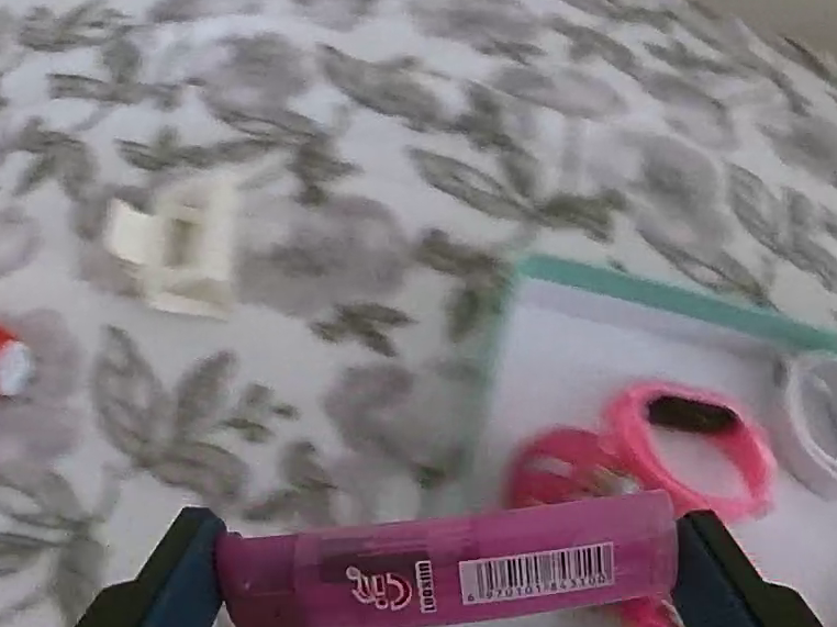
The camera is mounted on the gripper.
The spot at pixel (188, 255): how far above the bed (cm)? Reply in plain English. Measured up from the bed, the spot at pixel (188, 255) is at 2.2 centimeters.
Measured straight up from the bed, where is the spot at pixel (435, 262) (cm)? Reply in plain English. Measured up from the bed, the spot at pixel (435, 262) is at 0.0 centimeters.
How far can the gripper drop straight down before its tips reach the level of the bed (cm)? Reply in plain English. The fingertips are 9.1 centimeters off the bed.
